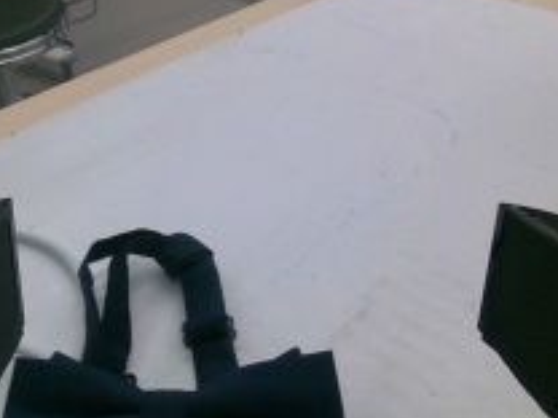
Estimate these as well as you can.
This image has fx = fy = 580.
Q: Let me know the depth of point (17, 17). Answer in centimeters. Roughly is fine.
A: From the viewpoint of this photo, point (17, 17) is 104 cm away.
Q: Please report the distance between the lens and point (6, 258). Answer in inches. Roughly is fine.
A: Point (6, 258) has a depth from the camera of 3 in.
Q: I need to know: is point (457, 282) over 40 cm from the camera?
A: No.
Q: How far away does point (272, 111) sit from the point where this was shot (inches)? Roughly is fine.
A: The depth of point (272, 111) is 15 in.
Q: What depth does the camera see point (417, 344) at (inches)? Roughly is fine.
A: The camera sees point (417, 344) at a depth of 10 in.
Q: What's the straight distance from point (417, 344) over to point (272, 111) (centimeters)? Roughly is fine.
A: distance from point (417, 344) to point (272, 111) is roughly 19 cm
